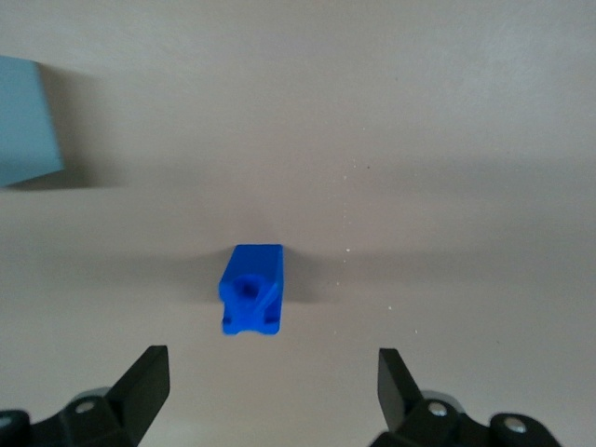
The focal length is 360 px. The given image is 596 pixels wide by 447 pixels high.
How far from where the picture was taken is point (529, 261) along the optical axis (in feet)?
1.155

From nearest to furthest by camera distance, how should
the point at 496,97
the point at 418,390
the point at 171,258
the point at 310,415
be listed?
1. the point at 418,390
2. the point at 496,97
3. the point at 171,258
4. the point at 310,415

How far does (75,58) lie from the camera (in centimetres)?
28.6

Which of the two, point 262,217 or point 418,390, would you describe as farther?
point 262,217

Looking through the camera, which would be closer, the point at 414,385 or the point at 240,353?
the point at 414,385

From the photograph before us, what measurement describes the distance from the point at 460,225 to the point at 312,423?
28.1 centimetres

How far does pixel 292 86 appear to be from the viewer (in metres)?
0.295

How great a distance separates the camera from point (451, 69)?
293 millimetres

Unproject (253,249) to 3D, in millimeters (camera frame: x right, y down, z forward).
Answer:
(-45, 23, 333)

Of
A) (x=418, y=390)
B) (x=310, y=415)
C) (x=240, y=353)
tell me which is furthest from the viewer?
(x=310, y=415)

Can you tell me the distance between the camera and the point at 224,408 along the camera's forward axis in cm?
40.7

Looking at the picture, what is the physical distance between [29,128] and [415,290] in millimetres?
367

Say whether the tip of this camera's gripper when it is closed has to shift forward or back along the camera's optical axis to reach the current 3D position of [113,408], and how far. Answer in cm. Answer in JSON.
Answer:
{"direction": "back", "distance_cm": 5.1}

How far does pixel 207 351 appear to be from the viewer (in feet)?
1.251

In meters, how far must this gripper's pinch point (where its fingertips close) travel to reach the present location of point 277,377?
0.266

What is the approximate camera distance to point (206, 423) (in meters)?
0.414

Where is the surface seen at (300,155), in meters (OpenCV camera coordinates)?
(-0.002, -0.060, 0.314)

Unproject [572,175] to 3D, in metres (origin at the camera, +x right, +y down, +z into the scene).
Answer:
(0.246, -0.044, 0.324)

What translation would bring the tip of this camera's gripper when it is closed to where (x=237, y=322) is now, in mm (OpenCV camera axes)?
(-39, 21, 115)

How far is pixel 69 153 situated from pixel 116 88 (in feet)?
0.238

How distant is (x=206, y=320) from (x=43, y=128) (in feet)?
0.740

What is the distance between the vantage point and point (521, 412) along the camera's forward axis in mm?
416

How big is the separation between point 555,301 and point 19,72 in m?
0.528

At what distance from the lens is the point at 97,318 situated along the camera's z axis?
0.366 metres

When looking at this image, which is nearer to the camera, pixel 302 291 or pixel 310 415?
pixel 302 291

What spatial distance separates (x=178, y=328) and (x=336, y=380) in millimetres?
181

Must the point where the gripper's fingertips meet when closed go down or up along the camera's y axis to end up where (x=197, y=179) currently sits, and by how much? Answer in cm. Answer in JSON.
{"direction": "up", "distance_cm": 9.3}
